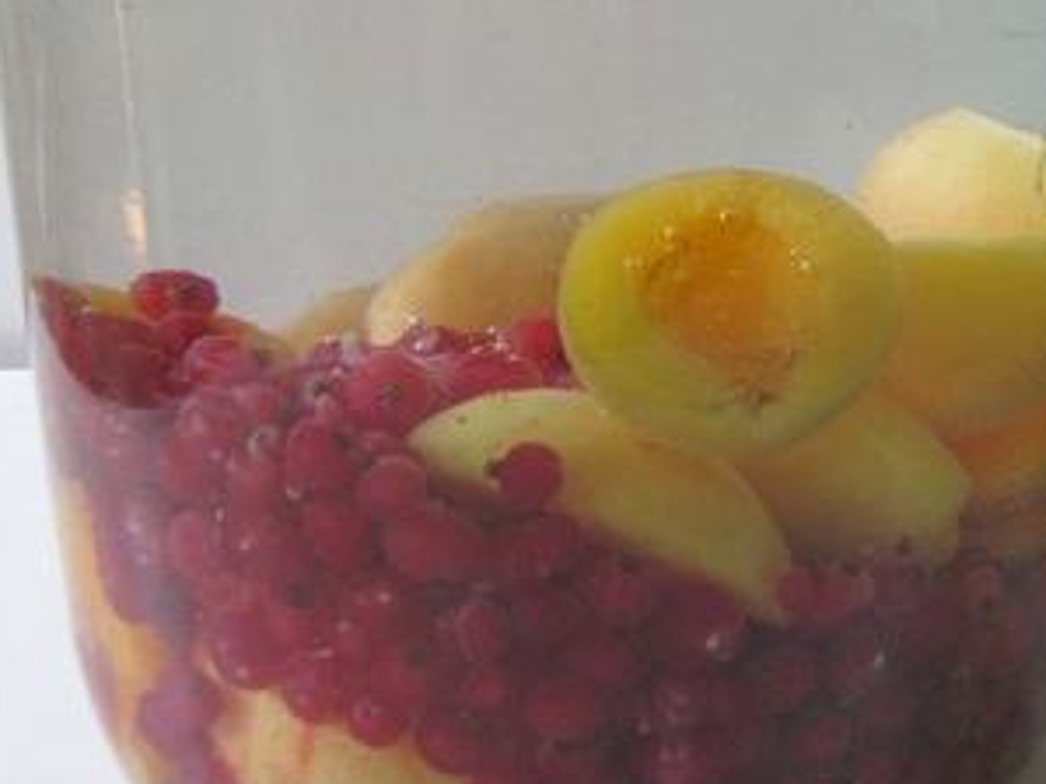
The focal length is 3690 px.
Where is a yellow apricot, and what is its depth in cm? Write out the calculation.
Location: (620, 484)
Edge pixels: (442, 411), (788, 561)
Apparent size = √((788 - 442)² + (561 - 411)²) = 377 px
Actual size ≈ 5.1 cm
Distance = focal length · actual size / apparent size = 3690 · 5.1 / 377 = 49.9 cm
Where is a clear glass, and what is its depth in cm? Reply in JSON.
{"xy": [547, 85], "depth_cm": 52.9}
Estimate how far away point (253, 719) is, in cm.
50.6
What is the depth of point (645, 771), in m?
0.499
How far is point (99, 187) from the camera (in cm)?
53.5
